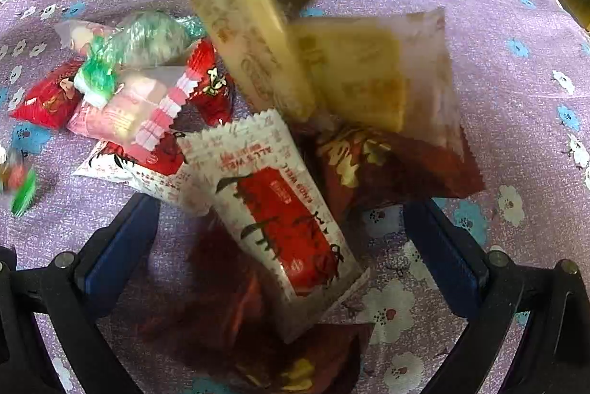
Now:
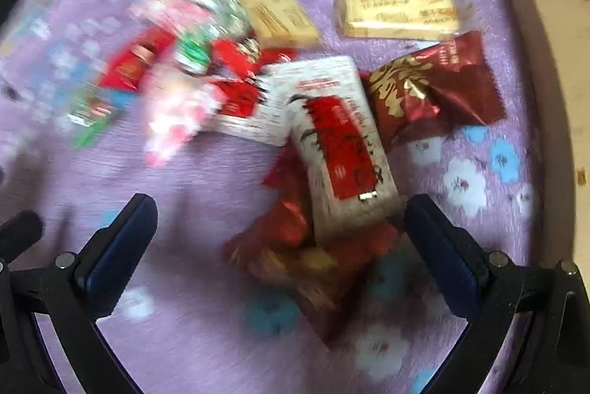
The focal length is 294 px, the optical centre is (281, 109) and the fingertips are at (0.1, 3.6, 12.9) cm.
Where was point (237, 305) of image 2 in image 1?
[166, 392]
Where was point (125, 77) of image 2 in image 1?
[45, 110]
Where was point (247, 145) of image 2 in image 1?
[168, 209]
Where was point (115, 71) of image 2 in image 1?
[35, 101]
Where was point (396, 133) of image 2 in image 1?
[349, 204]
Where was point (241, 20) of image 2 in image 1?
[173, 42]
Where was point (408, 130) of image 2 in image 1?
[364, 200]
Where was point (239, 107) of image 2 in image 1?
[157, 160]
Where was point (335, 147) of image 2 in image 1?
[285, 238]
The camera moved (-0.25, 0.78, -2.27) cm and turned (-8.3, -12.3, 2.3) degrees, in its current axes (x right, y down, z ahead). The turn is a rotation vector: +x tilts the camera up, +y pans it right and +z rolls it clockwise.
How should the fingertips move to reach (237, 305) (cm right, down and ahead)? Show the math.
Match in image 1: (166, 392)
Lens distortion: too large to triangulate
Depth by eye: about 10.7 cm
Right of the camera: about -1.9 cm
Down from the camera: about 8.6 cm
From the fingertips = (right, down, depth) - fingertips = (-1.9, 8.6, 10.7) - (0.1, 3.6, 12.9) = (-2.0, 5.0, -2.2) cm
Would the fingertips close on that exact spot? no
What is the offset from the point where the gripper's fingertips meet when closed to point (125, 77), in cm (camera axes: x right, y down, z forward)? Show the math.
Match in image 1: (45, 110)
Lens distortion: too large to triangulate
Depth by eye: about 16.4 cm
Right of the camera: about -9.7 cm
Down from the camera: about -1.9 cm
From the fingertips = (right, down, depth) - fingertips = (-9.7, -1.9, 16.4) - (0.1, 3.6, 12.9) = (-9.8, -5.5, 3.5) cm
Would the fingertips close on that exact spot? no
